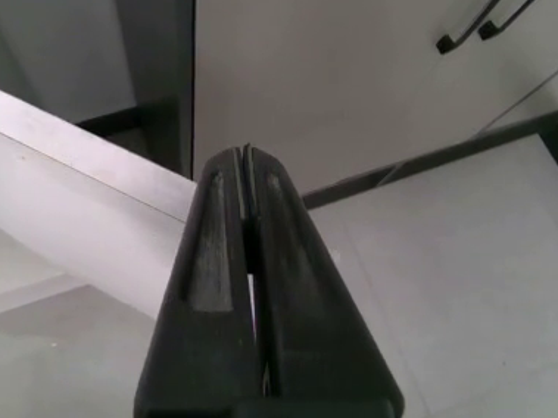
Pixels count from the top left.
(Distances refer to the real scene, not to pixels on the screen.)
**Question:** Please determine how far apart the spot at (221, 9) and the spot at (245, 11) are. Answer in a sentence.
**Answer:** My estimate is 0.8 in.

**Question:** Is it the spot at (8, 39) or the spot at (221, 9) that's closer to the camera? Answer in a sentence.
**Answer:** The spot at (221, 9) is in front.

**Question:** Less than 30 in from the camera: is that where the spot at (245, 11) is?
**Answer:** yep

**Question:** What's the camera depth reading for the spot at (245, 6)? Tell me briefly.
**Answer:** 12.8 in, roughly.

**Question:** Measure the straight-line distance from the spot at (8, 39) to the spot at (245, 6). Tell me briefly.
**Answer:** Roughly 21.6 in.

